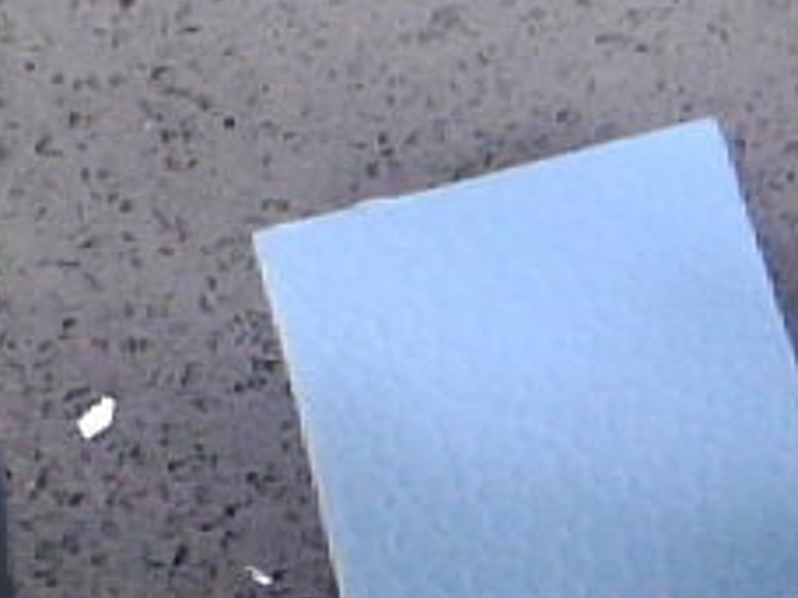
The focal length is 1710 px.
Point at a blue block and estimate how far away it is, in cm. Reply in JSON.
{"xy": [565, 449], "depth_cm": 20.0}
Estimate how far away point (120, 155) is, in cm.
27.1
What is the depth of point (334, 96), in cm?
27.7
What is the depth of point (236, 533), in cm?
25.3
